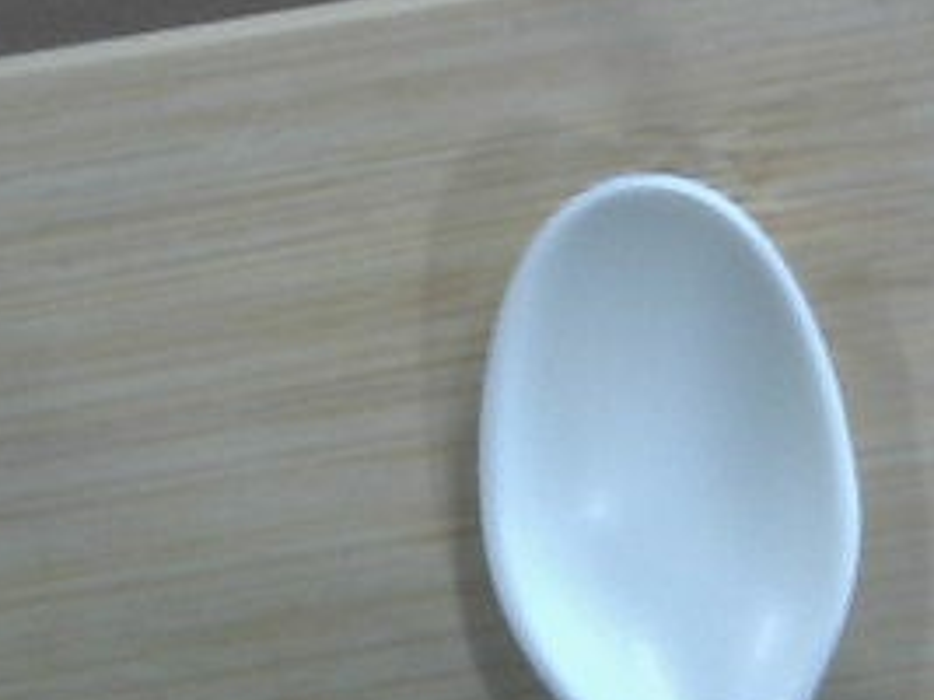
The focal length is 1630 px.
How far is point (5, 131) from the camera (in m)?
0.151
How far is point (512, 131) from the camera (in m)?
0.151
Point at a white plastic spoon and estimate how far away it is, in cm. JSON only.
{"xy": [666, 432], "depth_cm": 14.6}
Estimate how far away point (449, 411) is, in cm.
15.2
